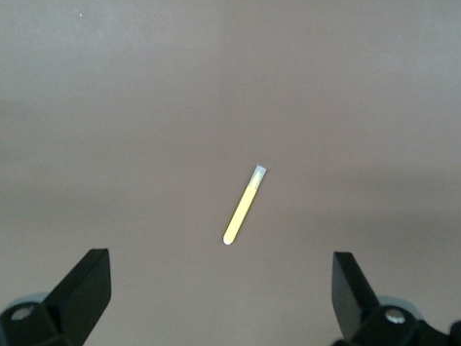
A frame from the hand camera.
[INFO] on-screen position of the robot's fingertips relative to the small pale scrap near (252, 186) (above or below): Below
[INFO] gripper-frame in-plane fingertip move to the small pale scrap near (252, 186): Right: 2 cm, down: 9 cm
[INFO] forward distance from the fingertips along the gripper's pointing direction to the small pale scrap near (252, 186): 41 cm
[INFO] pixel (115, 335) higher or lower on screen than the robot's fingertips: Lower
